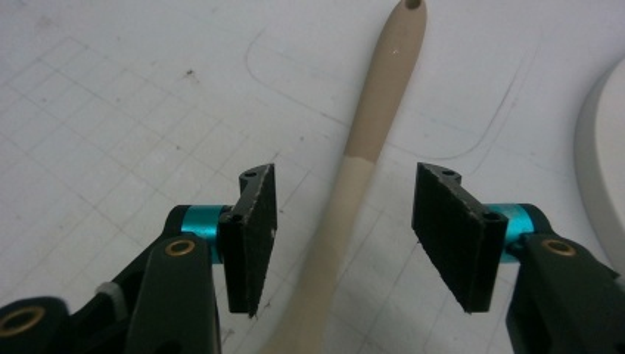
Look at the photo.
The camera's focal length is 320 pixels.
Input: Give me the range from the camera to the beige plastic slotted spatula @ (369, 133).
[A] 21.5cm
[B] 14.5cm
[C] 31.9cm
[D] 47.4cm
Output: [B]
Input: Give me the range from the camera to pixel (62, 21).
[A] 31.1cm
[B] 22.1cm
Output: [B]
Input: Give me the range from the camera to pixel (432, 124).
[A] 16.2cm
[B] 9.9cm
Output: [A]
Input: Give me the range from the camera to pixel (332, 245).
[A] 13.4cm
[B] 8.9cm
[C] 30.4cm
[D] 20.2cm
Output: [A]
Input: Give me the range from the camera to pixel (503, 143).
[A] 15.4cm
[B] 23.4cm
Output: [A]
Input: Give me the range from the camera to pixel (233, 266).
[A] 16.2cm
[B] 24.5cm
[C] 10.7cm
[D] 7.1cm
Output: [D]
